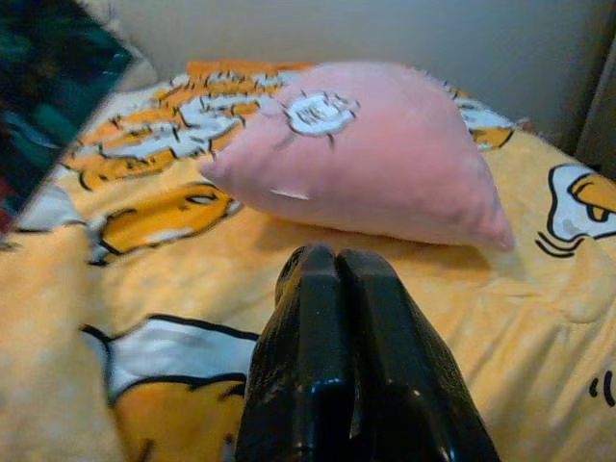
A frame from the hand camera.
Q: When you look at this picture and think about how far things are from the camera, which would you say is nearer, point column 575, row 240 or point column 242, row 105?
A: point column 575, row 240
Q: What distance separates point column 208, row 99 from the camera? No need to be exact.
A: 39 inches
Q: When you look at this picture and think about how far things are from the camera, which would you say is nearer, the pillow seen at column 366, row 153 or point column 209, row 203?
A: the pillow seen at column 366, row 153
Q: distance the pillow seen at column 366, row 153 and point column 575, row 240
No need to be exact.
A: 9 inches
